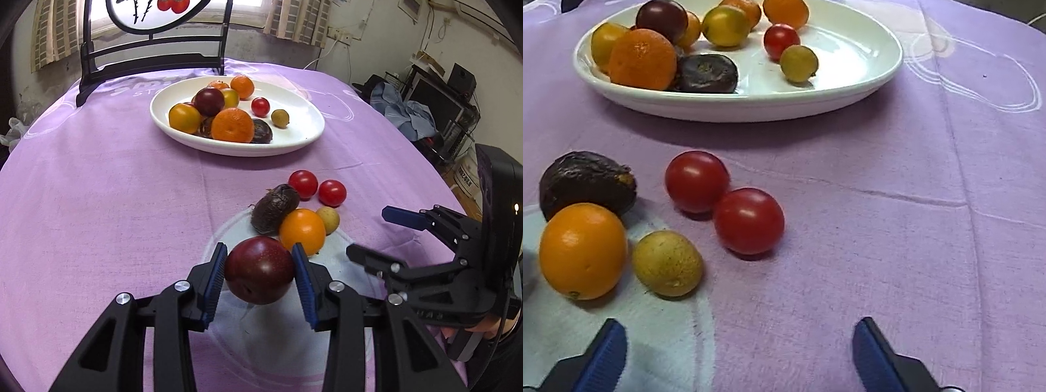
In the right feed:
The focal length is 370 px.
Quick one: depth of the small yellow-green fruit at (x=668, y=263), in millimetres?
It's about 135 mm away.
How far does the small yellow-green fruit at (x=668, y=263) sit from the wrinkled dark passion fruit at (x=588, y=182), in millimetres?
Around 50 mm.
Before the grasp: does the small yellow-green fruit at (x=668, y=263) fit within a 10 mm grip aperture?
no
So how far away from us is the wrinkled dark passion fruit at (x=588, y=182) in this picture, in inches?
About 5.7 in.
